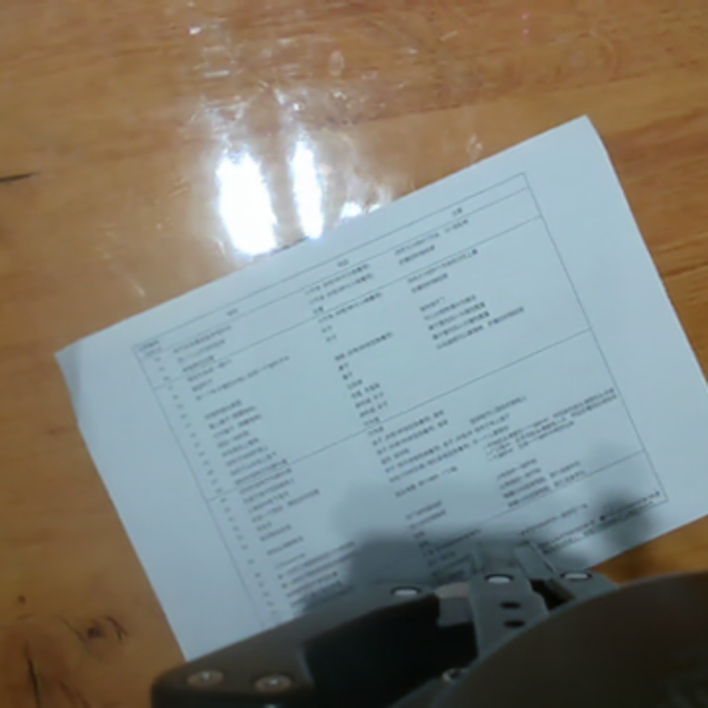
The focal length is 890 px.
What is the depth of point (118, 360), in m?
0.45
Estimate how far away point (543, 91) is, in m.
0.45
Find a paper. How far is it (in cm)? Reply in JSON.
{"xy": [421, 390], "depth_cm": 45.3}
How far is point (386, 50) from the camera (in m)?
0.45
